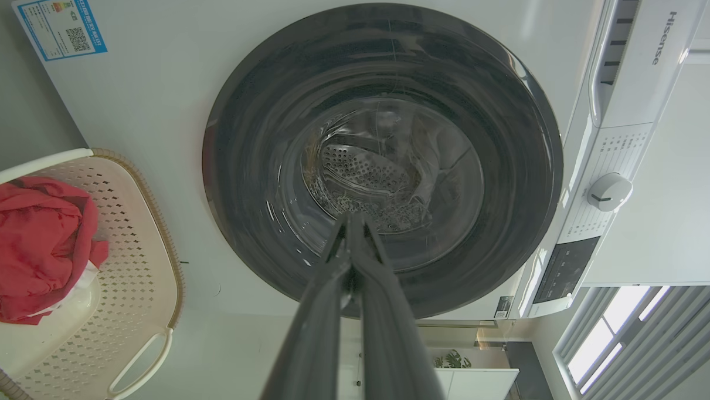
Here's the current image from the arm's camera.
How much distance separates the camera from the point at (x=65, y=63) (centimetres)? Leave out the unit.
35.5

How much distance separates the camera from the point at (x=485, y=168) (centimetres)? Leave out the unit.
37.6

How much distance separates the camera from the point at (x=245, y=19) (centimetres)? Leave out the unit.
31.9

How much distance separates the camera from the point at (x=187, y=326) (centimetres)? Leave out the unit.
70.0

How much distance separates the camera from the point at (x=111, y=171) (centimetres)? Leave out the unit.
36.7

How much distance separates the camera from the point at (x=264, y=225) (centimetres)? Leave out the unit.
44.1

